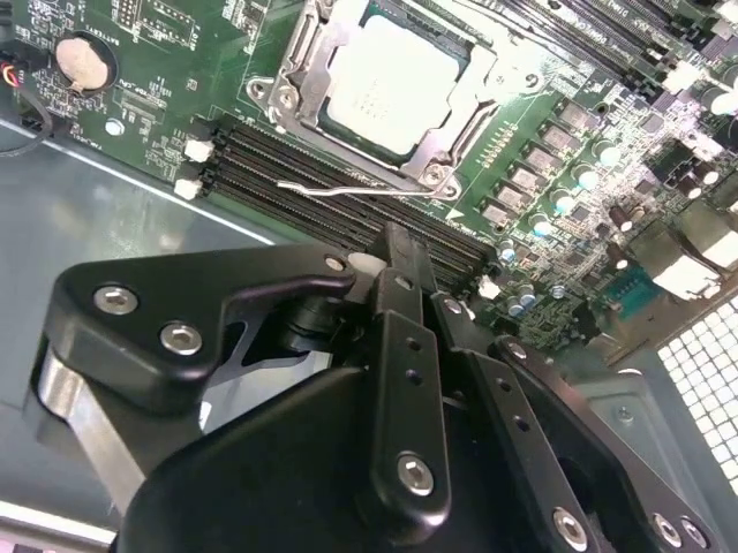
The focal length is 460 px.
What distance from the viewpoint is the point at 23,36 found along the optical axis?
18.4cm

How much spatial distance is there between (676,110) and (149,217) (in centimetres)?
22.8

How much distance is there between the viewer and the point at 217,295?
81 millimetres

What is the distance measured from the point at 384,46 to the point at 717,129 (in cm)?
14.1

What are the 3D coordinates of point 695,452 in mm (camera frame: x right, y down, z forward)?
(132, 71, 181)

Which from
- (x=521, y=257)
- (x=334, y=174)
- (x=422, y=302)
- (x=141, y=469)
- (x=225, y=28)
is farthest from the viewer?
(x=521, y=257)

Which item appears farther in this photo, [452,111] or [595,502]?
[452,111]

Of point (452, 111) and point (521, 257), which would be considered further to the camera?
point (521, 257)

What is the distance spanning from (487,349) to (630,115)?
136 mm

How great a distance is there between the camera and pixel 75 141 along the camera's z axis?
21.1cm

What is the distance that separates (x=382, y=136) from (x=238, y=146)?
6.5 centimetres

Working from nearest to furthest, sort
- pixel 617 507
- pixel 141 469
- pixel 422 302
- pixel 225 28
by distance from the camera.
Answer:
pixel 141 469 < pixel 617 507 < pixel 422 302 < pixel 225 28

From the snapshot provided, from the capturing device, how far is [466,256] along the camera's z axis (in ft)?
0.763

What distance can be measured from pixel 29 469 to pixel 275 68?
6.22 inches

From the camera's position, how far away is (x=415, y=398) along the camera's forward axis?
0.077 meters

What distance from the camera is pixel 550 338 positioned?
0.268 meters

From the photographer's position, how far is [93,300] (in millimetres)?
68

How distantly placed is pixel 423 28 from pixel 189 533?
0.171 metres

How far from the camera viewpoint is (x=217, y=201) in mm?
223

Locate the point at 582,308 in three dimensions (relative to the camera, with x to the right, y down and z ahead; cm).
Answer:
(11.7, 1.9, 24.7)

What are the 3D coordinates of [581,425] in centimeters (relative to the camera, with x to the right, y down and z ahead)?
(4.6, 3.3, 9.8)

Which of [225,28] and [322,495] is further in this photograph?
[225,28]

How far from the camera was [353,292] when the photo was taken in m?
0.113
